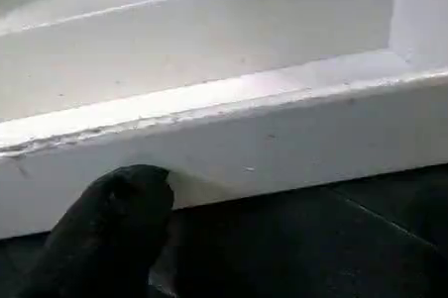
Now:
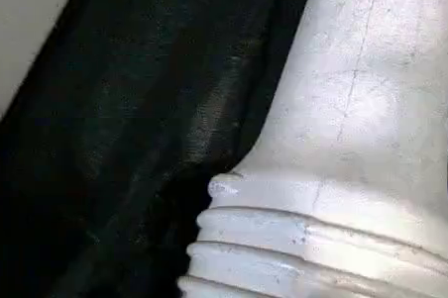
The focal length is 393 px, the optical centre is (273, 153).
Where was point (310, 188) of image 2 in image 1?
out of view
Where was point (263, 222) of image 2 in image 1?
out of view
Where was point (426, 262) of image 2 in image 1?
out of view
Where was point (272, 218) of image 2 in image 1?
out of view
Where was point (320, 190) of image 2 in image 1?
out of view
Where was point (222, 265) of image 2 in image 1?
out of view
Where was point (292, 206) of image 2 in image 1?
out of view
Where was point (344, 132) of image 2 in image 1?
out of view
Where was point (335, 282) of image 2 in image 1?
out of view
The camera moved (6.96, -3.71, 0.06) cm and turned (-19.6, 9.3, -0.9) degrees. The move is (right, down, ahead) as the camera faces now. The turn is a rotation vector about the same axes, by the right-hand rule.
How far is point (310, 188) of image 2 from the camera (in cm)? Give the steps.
In image 1: out of view, so can't triangulate
Depth: about 6.4 cm
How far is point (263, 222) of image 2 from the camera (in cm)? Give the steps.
In image 1: out of view, so can't triangulate
Depth: about 6.2 cm
